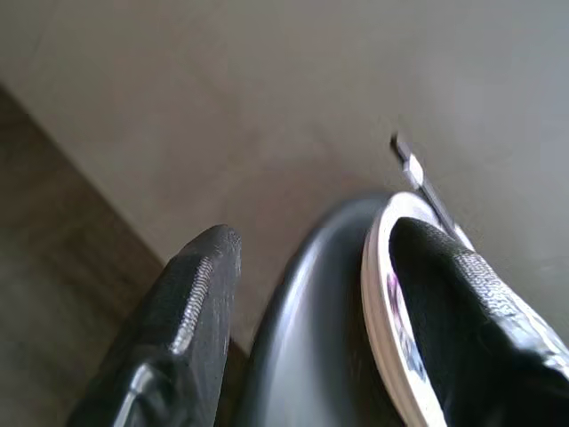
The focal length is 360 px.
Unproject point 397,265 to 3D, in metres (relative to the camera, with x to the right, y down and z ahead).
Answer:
(0.031, 0.016, 0.099)

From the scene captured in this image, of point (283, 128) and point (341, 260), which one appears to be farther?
point (283, 128)

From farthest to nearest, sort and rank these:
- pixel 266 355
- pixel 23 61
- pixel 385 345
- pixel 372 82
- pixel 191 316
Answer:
pixel 23 61 → pixel 372 82 → pixel 385 345 → pixel 266 355 → pixel 191 316

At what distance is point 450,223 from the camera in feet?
0.952

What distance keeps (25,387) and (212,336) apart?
0.988 metres

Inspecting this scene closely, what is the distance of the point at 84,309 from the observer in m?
0.835

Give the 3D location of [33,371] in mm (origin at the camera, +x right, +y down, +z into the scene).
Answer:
(-563, 362, 801)

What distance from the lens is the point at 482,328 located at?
2.37 inches

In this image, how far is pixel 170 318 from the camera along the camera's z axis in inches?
2.35

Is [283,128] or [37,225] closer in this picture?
[283,128]

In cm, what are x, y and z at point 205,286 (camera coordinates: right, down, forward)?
(-1.5, 1.4, 6.7)

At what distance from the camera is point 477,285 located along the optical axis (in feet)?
0.212

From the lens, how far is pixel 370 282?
0.239m

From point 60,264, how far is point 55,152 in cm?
27.0

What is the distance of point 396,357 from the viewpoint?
0.203m

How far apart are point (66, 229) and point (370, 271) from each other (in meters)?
0.823

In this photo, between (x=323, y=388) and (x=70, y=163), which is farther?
(x=70, y=163)

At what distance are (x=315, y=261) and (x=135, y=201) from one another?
75.2cm

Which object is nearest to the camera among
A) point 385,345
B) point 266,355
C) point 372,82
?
point 266,355

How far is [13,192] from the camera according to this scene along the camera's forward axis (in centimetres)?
80.0

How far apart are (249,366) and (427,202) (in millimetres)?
191

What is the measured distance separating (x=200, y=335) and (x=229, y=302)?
0.079 ft

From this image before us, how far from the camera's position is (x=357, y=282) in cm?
24.6
